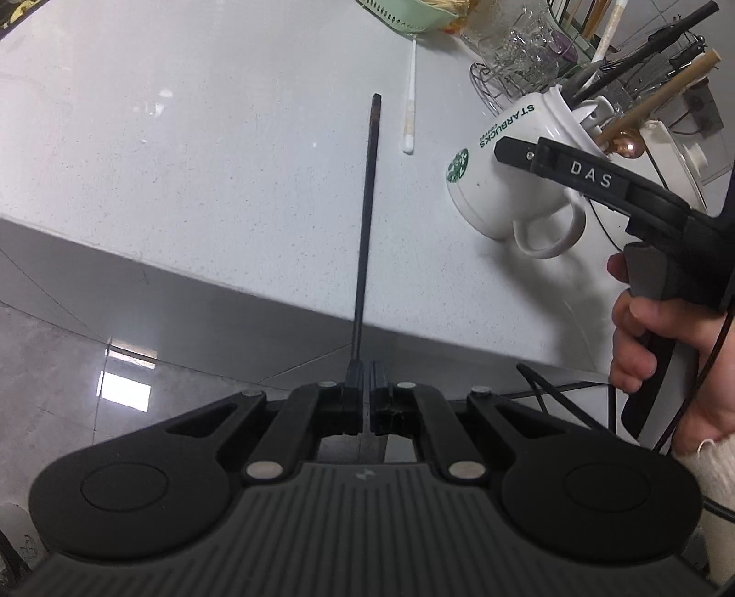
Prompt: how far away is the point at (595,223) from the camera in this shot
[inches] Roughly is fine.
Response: 17 in.

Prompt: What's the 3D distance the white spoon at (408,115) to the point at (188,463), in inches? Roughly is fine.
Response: 12 in.

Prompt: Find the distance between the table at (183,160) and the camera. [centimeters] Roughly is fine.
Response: 18 cm.

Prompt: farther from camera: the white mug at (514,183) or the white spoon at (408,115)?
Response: The white spoon.

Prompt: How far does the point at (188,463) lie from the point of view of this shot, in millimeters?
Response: 55 mm.

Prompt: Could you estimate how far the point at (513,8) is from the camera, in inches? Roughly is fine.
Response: 14 in.

